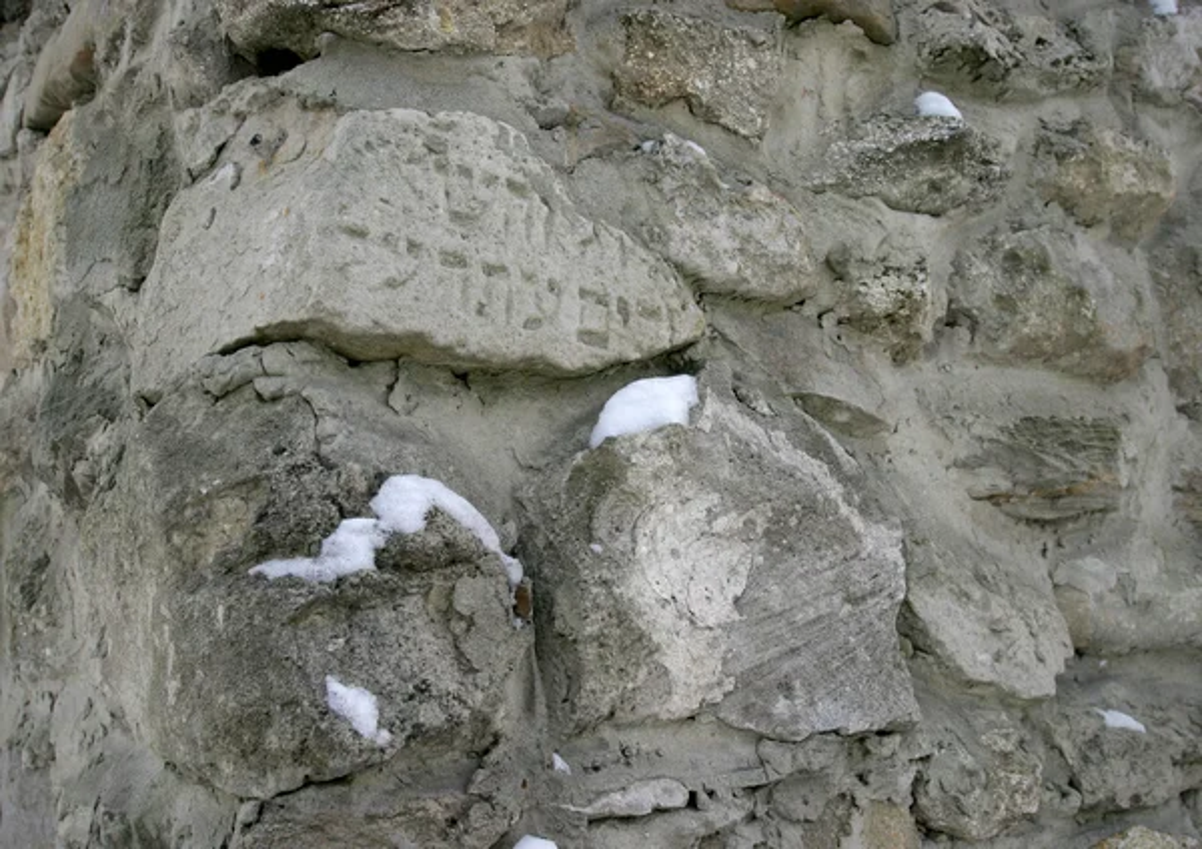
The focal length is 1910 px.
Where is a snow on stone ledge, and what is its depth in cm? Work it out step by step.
Position in the image: (391, 519)
Edges: (251, 569), (479, 511)
Size in pixels = √((479 - 251)² + (569 - 511)²) = 235 px
Real size ≈ 18.3 cm
Distance = focal length × real size / size in pixels = 1910 × 18.3 / 235 = 148.7 cm
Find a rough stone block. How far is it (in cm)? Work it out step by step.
Position in the image: (914, 165)
Edges: (824, 163), (1008, 169)
Size in pixels = √((1008 - 824)² + (169 - 163)²) = 184 px
Real size ≈ 18.6 cm
Distance = focal length × real size / size in pixels = 1910 × 18.6 / 184 = 193.1 cm
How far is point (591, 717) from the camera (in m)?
1.574
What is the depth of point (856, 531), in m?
1.727
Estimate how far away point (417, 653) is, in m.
1.475
